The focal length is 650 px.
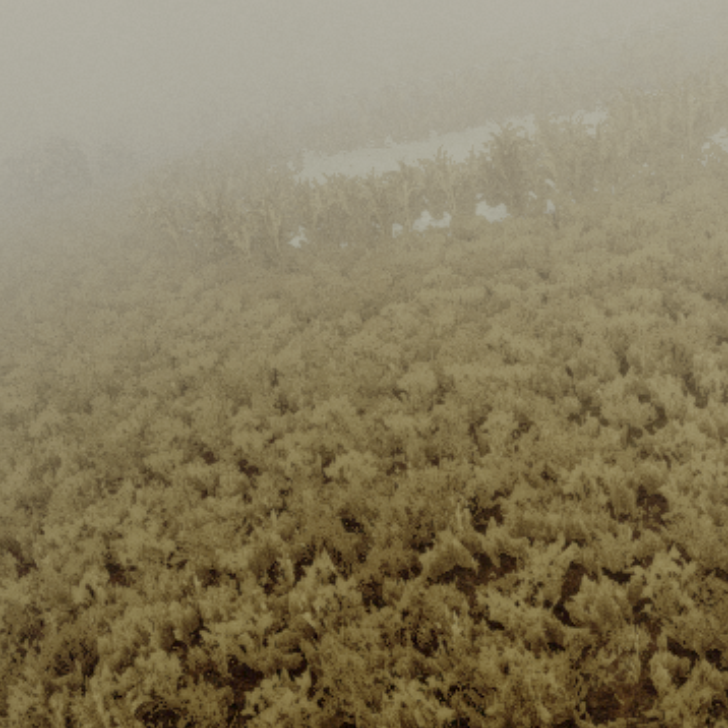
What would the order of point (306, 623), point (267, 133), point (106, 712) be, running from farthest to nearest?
point (267, 133) → point (306, 623) → point (106, 712)

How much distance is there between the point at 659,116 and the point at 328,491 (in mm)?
13496

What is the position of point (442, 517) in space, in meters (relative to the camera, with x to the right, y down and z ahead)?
(0.80, 1.54, 7.04)

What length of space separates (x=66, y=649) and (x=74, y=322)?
9.87 m

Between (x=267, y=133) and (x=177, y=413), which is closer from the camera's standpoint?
(x=177, y=413)

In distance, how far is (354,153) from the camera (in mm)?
29499

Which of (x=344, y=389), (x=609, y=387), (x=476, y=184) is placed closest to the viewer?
(x=609, y=387)

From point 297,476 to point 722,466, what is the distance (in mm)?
4648

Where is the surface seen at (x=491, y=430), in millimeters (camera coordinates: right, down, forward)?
(1468, 716, 7764)

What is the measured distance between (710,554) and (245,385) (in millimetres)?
6676

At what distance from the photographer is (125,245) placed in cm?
2181

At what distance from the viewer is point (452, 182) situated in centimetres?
1599

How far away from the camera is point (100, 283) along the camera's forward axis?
18202 mm

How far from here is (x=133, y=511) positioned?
319 inches

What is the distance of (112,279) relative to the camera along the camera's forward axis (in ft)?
60.8

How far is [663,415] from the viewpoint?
7822mm

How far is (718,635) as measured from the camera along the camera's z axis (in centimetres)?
525

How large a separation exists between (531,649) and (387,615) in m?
1.17

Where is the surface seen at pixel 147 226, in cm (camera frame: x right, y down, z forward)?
(-730, -469, 2131)

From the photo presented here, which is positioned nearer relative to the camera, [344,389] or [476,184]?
[344,389]

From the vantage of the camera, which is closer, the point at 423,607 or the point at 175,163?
the point at 423,607
